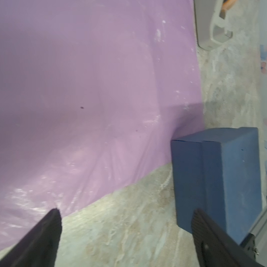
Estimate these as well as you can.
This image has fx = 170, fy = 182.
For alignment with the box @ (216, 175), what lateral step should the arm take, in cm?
right: 10.9

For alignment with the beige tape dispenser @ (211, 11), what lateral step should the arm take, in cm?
right: 14.4

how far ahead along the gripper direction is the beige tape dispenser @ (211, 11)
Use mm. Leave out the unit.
266

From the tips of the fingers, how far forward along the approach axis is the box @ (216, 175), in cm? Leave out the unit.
9.2

